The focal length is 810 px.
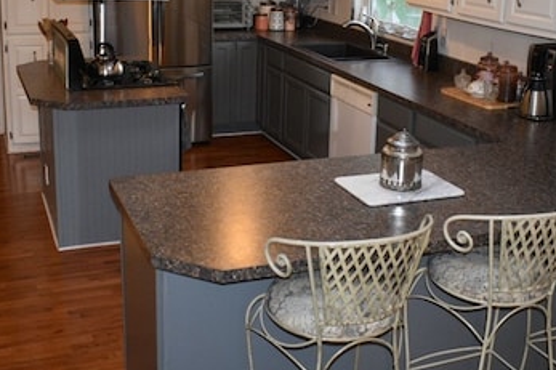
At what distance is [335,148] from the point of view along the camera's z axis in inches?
224

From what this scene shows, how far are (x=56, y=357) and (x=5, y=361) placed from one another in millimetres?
214

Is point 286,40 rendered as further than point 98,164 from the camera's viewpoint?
Yes

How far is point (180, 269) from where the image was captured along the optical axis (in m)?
2.35

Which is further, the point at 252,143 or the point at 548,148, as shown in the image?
the point at 252,143

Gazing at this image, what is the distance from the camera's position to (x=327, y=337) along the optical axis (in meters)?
2.35

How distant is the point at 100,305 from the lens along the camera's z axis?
13.3 feet

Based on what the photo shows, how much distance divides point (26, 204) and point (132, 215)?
295 cm

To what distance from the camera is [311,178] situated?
10.2ft

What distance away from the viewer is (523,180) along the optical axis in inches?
125

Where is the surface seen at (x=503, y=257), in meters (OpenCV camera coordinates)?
(0.68, 0.22, 2.47)

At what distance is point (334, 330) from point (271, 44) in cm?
467

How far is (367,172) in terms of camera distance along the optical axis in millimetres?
3207

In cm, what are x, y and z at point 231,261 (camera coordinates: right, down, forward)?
(-13, 22, 235)

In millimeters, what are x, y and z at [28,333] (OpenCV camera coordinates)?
(-1145, 679, 3751)

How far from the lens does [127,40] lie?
6323 mm

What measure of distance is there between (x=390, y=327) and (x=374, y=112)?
2.78 metres

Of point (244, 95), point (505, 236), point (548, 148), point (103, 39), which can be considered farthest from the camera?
point (244, 95)

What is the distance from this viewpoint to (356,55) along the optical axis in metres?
6.46

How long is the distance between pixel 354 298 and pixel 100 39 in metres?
3.91

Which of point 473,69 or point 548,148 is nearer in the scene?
point 548,148

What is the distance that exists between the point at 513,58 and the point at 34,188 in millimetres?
3348

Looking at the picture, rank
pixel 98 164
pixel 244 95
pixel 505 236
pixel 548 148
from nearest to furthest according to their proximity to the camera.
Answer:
pixel 505 236 < pixel 548 148 < pixel 98 164 < pixel 244 95
